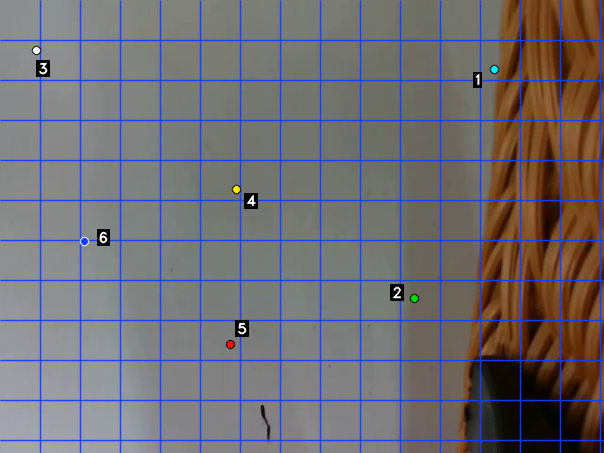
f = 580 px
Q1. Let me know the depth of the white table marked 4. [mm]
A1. 185

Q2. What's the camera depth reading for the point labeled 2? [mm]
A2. 211

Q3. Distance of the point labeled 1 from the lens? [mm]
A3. 209

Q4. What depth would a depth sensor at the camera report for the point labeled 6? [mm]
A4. 175

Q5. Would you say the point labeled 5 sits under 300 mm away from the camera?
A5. Yes

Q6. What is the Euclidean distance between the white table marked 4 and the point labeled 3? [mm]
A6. 69

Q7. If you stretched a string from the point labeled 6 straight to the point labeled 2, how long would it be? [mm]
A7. 114

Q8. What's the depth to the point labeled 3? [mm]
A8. 165

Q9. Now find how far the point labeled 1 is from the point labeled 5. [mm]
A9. 134

